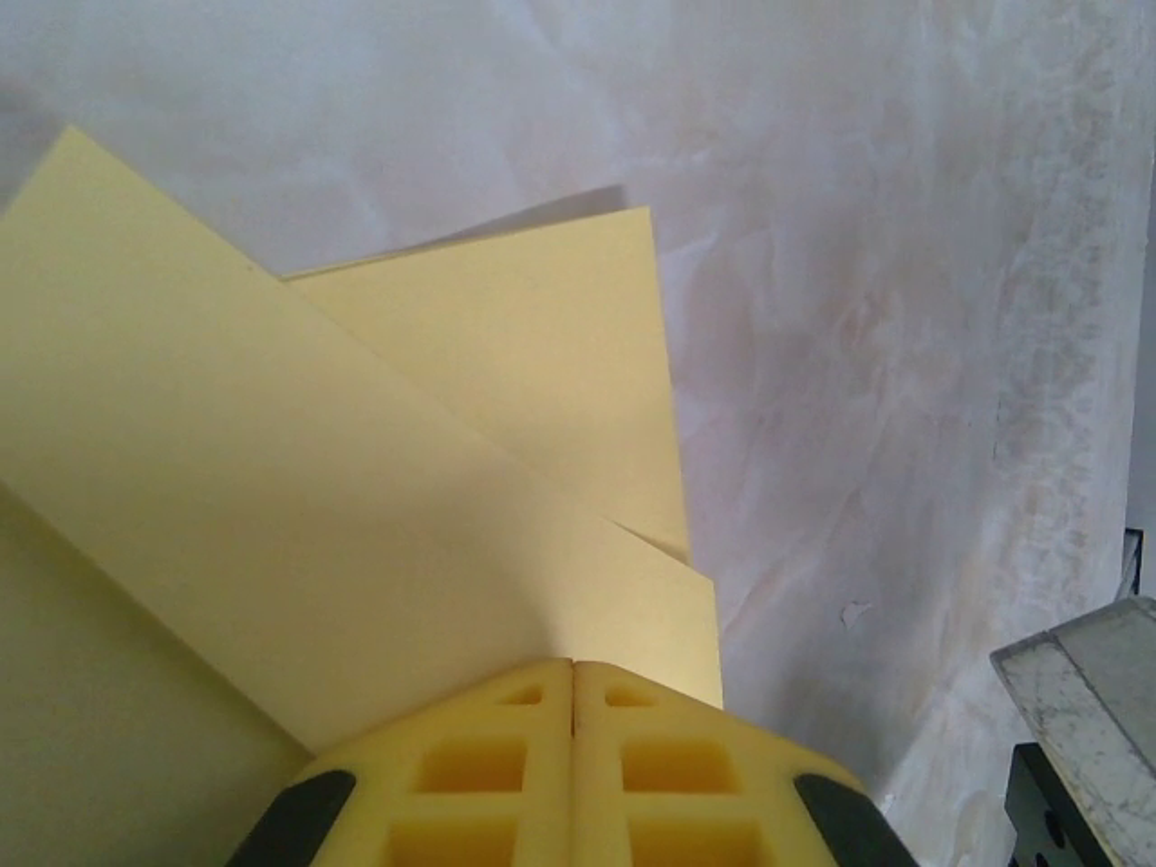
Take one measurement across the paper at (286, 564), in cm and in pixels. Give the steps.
Physical size ≈ 3.3 cm
Edges: (215, 665), (413, 386)
Apparent size = √((413 − 215)² + (665 − 386)²) = 342 px
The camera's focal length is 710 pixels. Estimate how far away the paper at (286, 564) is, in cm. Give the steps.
Distance from the camera = focal length × physical size ÷ apparent size = 710 × 3.3 ÷ 342 = 6.9 cm
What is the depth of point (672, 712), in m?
0.076
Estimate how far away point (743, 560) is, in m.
0.130
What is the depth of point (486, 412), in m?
0.084
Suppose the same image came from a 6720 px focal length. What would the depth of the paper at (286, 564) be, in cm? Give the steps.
Distance from the camera = focal length × physical size ÷ apparent size = 6720 × 3.3 ÷ 342 = 64.8 cm
